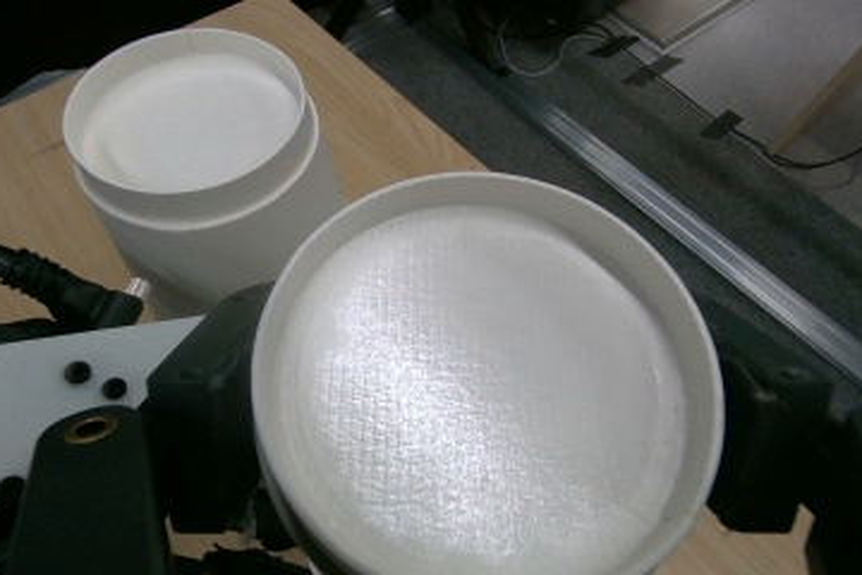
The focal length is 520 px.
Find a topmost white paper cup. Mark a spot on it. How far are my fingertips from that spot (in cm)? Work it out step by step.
Where the fingertips would meet: pixel (458, 317), depth ≈ 11.2 cm
Topmost white paper cup: pixel (487, 386), depth ≈ 7.5 cm
Ahead = object depth − fingertip depth = 7.5 − 11.2 = -3.7 cm
Right of the fingertips ≈ 0.1 cm
Down from the fingertips ≈ 0.8 cm
Distance = √(ahead² + right² + down²) = √((-3.7)² + 0.1² + 0.8²) = 3.8 cm
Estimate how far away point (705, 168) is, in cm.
132.7
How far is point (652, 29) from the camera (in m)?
1.58
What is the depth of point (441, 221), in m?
0.09
